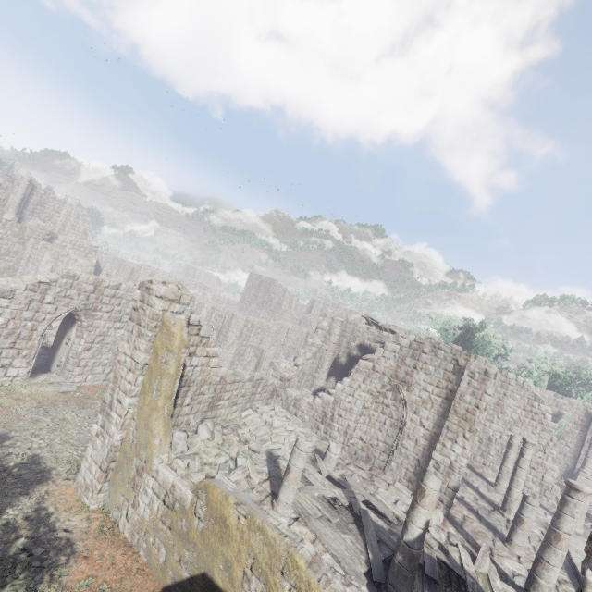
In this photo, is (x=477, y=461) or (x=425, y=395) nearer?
(x=425, y=395)

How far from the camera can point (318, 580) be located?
595 centimetres

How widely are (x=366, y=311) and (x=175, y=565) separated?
151ft

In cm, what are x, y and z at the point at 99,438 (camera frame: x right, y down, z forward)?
(-645, 469, 971)

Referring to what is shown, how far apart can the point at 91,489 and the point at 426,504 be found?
1003 centimetres

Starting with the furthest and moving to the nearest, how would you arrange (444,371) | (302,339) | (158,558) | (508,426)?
1. (302,339)
2. (508,426)
3. (444,371)
4. (158,558)

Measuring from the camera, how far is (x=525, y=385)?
20234 mm

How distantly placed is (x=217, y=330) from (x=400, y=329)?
88.3 ft

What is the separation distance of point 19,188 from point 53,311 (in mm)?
30159

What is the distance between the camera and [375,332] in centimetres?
2594

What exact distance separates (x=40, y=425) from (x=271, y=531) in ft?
39.0

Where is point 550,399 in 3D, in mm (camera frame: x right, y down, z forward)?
(23003, 9310, 26719)

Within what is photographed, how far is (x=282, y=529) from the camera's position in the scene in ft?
22.5

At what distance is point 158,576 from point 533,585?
10.8 meters

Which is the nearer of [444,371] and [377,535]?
[377,535]

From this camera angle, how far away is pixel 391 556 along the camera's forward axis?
350 inches

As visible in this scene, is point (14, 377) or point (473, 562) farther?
point (14, 377)

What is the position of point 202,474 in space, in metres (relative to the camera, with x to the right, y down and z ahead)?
(-3.01, 5.71, 9.49)

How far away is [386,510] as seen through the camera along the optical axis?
10883 millimetres

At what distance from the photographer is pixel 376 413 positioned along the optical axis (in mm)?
15344

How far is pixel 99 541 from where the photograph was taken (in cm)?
830

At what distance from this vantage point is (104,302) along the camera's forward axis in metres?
17.1

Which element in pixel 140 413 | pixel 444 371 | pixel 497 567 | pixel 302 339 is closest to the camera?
pixel 140 413
